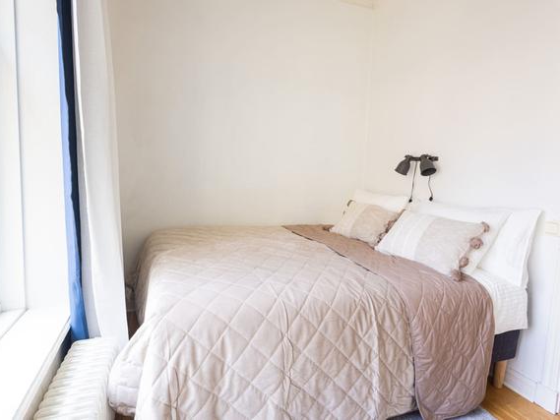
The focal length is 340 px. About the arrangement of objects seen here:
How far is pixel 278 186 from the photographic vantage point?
3.10 meters

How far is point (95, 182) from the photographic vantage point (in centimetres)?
140

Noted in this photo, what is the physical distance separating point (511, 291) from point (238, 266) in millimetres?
1447

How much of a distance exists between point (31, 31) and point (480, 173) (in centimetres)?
251

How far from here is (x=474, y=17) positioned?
220 centimetres

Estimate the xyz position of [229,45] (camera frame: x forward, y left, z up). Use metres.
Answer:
(2.80, 0.42, 1.37)

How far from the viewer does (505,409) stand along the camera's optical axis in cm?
179

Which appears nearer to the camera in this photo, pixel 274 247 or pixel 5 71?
pixel 5 71

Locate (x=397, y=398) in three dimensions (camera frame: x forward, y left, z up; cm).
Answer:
(153, -53, -86)

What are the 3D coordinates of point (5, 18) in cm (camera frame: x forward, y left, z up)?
(136, 112, 78)

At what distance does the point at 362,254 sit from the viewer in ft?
6.93

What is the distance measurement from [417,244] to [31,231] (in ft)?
6.59

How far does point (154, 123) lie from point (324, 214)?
1747 mm

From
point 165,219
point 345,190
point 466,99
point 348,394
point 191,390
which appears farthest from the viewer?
point 345,190

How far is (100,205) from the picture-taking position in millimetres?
1421

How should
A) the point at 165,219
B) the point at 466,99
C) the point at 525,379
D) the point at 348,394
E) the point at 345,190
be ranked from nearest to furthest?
1. the point at 348,394
2. the point at 525,379
3. the point at 466,99
4. the point at 165,219
5. the point at 345,190

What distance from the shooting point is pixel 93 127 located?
1376 mm

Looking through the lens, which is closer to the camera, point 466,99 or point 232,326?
point 232,326

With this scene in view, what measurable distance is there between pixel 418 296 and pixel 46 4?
2086mm

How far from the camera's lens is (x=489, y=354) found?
170cm

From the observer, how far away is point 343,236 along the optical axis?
2.62 metres

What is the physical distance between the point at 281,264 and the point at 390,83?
82.2 inches

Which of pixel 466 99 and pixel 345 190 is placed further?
pixel 345 190
